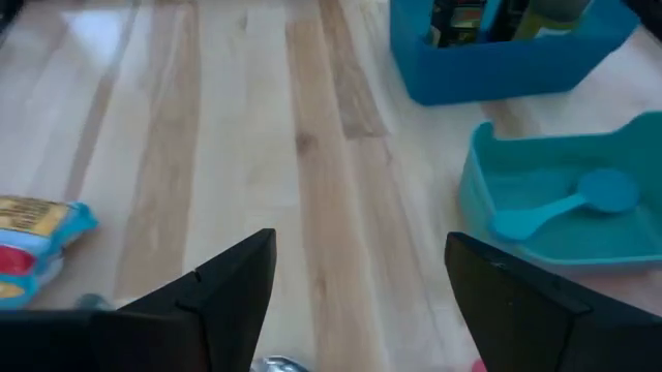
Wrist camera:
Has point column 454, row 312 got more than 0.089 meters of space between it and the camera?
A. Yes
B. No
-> A
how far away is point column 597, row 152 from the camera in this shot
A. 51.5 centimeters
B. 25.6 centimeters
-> B
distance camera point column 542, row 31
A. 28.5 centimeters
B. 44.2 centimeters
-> A
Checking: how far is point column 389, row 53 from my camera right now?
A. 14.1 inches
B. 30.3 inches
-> A
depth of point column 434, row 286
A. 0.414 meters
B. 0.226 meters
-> B
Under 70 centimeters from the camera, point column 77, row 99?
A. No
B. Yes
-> B
